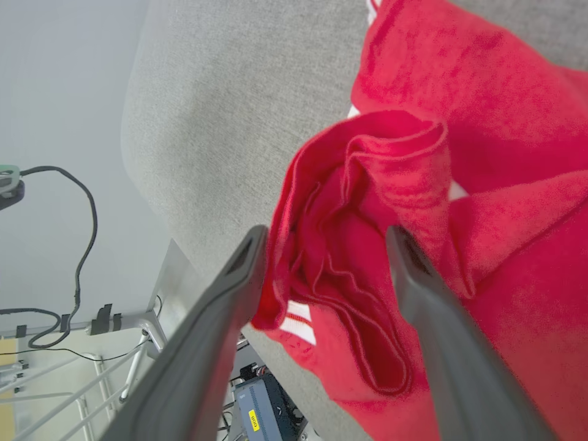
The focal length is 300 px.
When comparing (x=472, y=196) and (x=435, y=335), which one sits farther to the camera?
(x=472, y=196)

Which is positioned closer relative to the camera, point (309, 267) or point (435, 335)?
point (435, 335)

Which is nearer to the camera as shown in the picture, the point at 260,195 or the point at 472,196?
the point at 472,196

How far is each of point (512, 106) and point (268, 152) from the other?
149 millimetres

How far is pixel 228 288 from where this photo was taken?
79 mm

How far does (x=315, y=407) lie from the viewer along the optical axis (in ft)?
0.625

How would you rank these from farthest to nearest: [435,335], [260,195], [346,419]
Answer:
[260,195] → [346,419] → [435,335]

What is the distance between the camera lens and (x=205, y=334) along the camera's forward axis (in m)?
0.069

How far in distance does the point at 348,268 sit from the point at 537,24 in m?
0.117

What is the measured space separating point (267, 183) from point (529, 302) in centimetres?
16.1

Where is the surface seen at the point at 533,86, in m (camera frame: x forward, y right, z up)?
(0.088, 0.077, 0.044)

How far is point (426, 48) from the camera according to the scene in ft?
0.333

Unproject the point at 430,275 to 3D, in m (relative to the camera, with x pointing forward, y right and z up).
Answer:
(0.078, 0.037, -0.015)

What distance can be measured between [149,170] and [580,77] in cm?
39.0

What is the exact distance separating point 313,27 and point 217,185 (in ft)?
0.460

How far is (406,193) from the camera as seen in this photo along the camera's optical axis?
93mm

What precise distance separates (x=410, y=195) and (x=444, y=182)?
1.2cm

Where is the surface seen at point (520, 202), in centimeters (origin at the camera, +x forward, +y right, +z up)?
(9.1, 7.5, 0.6)

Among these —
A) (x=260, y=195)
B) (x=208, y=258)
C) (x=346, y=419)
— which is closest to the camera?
(x=346, y=419)

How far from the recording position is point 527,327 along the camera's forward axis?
0.096 meters

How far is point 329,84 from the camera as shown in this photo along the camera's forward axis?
17.1 cm

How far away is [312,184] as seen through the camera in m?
0.114

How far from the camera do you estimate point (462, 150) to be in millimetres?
106
